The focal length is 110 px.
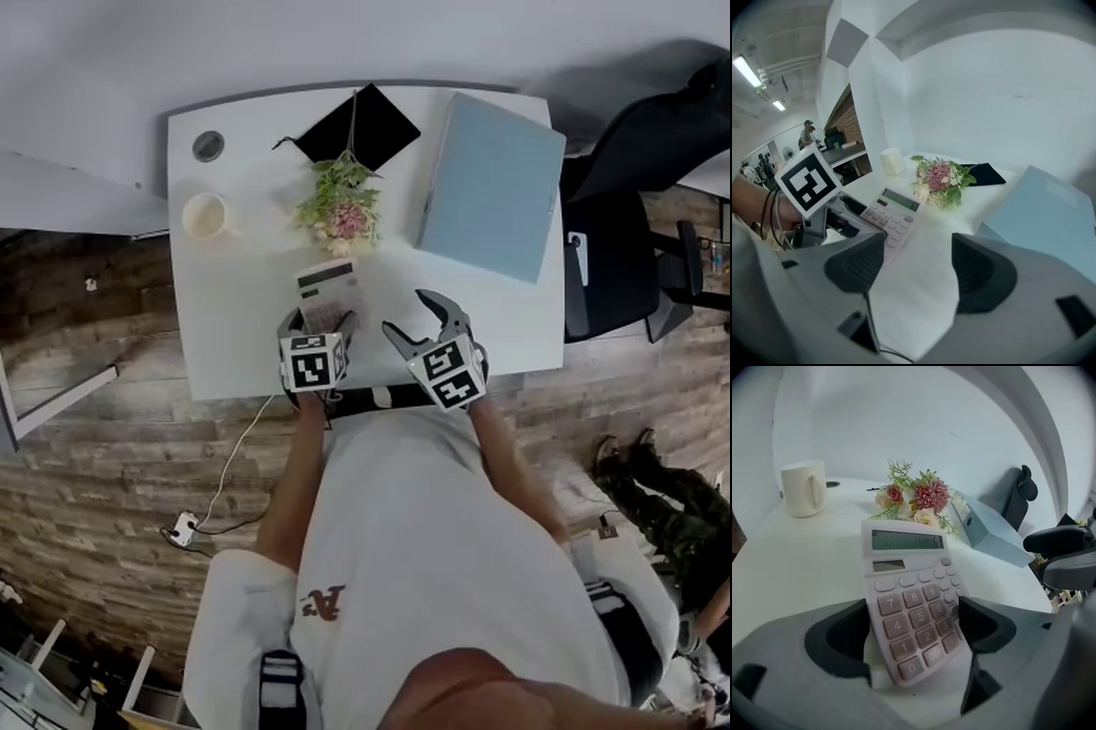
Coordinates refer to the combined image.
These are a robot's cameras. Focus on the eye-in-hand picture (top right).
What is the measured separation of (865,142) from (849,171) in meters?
1.717

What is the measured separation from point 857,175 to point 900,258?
7.589 feet

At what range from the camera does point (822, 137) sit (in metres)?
3.425

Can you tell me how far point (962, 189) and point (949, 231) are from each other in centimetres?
14.4

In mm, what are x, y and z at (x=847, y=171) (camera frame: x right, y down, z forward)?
(-1482, -225, 2173)

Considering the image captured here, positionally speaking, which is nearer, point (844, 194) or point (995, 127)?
point (844, 194)

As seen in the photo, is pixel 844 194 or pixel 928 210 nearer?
pixel 844 194

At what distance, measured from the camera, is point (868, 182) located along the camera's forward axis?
0.415 metres

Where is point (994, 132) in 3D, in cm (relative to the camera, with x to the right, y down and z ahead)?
(33.7, -20.9, 35.9)

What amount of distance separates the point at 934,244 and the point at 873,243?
6.05 inches

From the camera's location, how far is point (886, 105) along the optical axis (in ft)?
1.640

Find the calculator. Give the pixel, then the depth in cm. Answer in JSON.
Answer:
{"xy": [891, 210], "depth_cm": 22.0}

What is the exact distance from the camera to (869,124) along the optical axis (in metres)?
0.642

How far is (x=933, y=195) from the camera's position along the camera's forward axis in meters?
0.245

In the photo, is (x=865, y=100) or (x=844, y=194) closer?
(x=844, y=194)

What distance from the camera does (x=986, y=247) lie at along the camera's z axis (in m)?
0.054

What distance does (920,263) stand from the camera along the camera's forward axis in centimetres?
16.5

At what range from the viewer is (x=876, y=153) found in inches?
29.89
